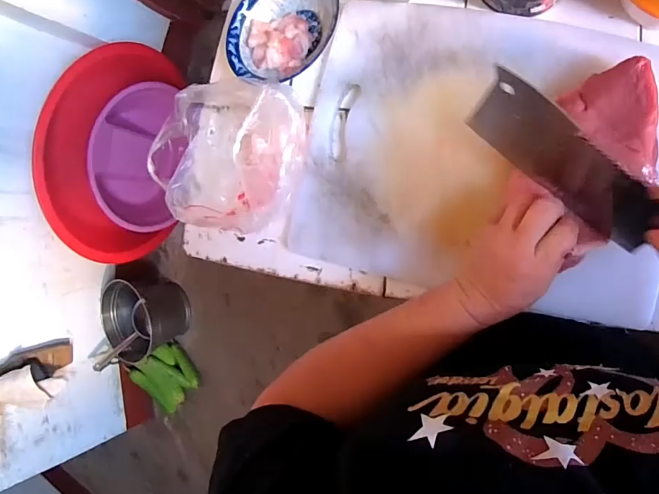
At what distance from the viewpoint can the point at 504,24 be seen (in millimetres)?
401

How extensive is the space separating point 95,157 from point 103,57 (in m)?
0.375

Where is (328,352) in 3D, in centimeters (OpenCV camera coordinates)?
(-0.4, 8.8, 37.1)

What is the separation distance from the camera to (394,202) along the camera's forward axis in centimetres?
44.7

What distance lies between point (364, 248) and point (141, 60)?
1.441 metres

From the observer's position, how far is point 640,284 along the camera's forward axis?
1.145 ft

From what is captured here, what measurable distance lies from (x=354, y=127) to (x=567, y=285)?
0.903 ft

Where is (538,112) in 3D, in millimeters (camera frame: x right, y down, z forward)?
(158, -106, 303)

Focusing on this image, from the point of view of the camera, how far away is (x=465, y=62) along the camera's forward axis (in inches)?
16.20

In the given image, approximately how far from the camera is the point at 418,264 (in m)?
0.451

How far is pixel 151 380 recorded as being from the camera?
1777 mm

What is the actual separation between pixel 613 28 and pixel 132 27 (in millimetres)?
1564

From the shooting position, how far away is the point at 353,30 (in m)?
0.467

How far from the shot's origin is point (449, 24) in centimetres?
42.1

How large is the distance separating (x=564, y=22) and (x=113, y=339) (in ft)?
6.207

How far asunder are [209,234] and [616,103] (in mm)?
497

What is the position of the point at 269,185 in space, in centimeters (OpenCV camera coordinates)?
(-6.8, -6.5, 48.2)

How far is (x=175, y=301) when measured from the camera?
169.7 centimetres
